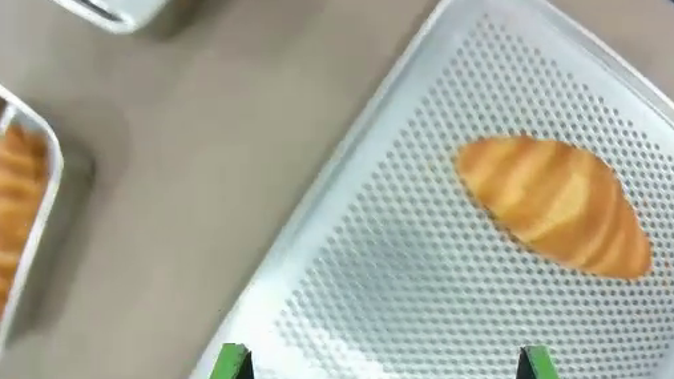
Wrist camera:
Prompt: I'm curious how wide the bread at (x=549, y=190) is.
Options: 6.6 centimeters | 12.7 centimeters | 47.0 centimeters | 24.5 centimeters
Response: 6.6 centimeters

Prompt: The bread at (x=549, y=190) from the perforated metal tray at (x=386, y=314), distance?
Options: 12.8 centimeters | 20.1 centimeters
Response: 12.8 centimeters

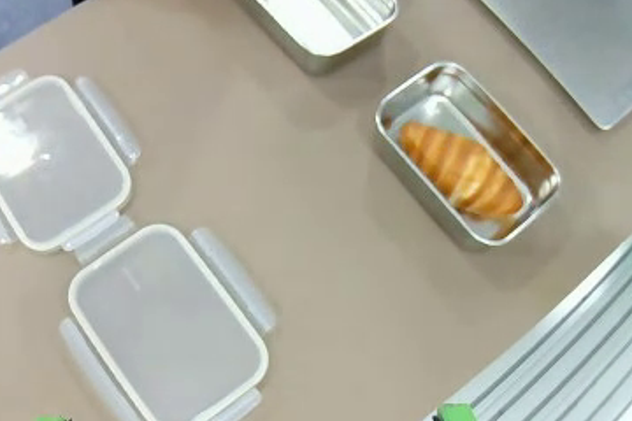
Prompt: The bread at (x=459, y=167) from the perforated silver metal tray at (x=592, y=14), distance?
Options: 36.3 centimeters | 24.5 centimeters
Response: 36.3 centimeters

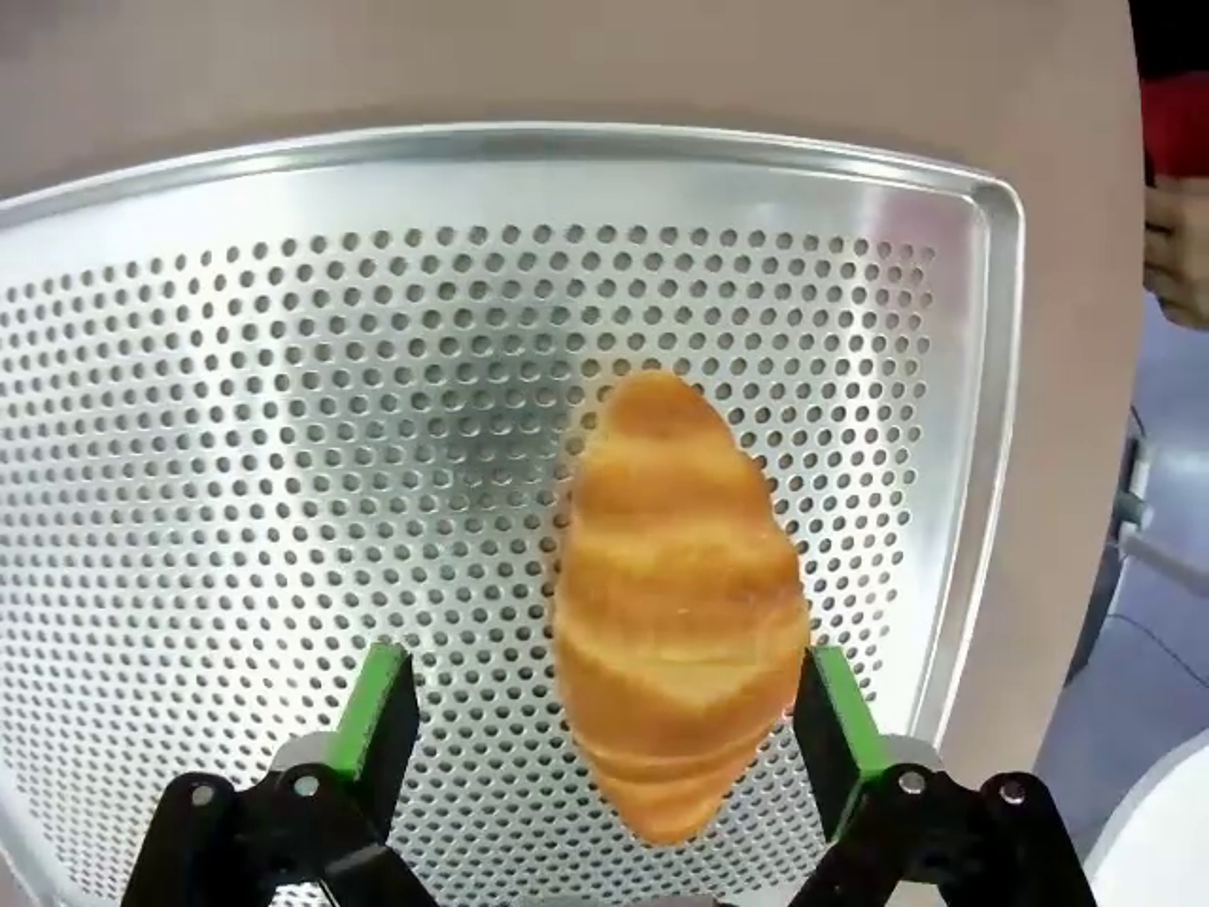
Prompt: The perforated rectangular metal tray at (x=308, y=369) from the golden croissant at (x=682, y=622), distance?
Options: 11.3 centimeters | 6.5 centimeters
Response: 11.3 centimeters

